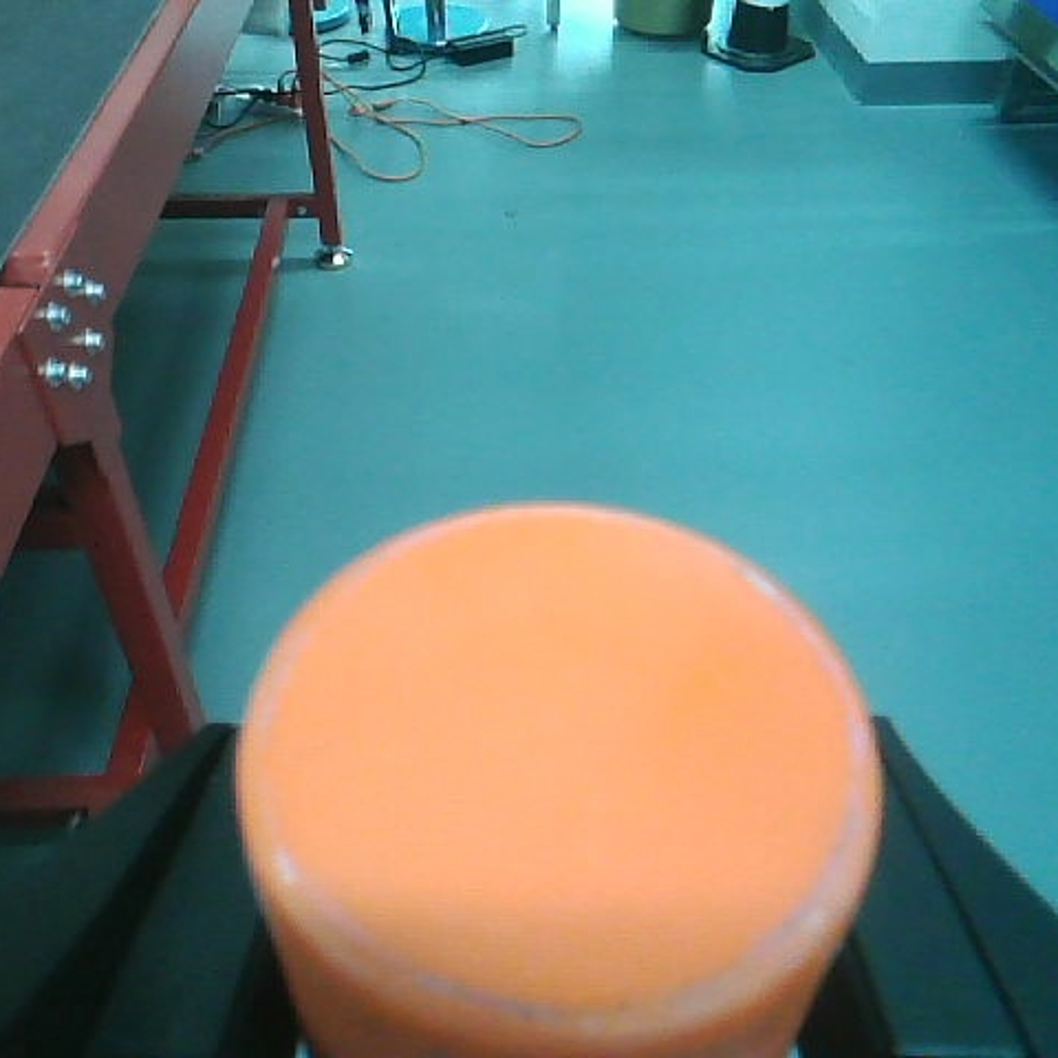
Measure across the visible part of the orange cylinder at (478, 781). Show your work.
Real span ~ 4.9 cm
Opposite edges: (236, 781), (882, 781)
Apparent span = 882 - 236 = 646 px
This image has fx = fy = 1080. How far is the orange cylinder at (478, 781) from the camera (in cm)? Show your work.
Distance = focal length * real span / apparent span = 1080 * 4.9 / 646 = 8.2 cm
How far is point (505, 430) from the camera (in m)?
1.81
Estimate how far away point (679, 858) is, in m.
0.08
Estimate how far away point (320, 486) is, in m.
1.71
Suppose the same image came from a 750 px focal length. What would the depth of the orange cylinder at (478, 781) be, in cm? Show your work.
Distance = focal length * real span / apparent span = 750 * 4.9 / 646 = 5.7 cm
